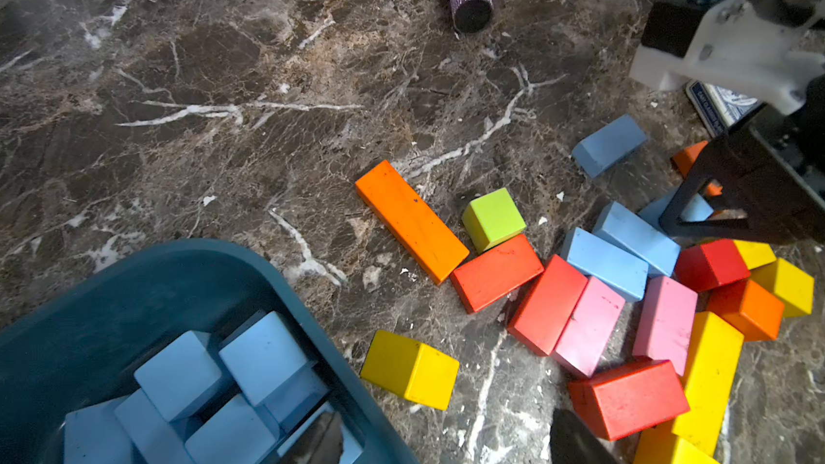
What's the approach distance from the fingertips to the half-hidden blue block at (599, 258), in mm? To be level with the half-hidden blue block at (599, 258), the gripper must still advance 145mm.
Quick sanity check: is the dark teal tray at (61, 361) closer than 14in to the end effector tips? Yes
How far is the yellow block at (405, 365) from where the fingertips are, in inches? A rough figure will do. The distance from the fingertips to the yellow block at (405, 365) is 4in.
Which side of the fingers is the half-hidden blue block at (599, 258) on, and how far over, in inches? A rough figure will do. The left/right gap between the gripper fingers and the half-hidden blue block at (599, 258) measures 5in right.
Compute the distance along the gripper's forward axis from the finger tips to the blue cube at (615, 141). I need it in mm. The approach depth from the fingertips to the blue cube at (615, 141) is about 219mm.
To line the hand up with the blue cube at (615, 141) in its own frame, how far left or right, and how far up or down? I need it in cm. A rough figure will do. The alignment correction needed for the blue cube at (615, 141) in the gripper's frame is 15cm right and 3cm up.
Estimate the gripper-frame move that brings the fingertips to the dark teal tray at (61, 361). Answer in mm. Measured from the fingertips in the gripper's frame, the dark teal tray at (61, 361) lies 178mm left, 30mm down and 50mm forward.
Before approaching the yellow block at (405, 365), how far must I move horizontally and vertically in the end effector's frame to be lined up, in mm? The in-plane displacement from the gripper axis to the yellow block at (405, 365) amounts to 20mm left and 57mm down.
